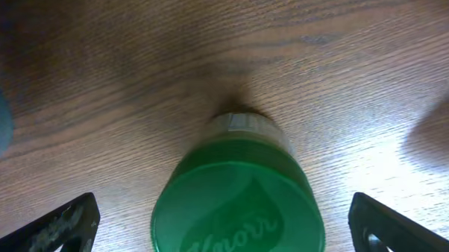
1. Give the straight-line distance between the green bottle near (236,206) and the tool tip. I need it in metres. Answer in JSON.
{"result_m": 0.011}
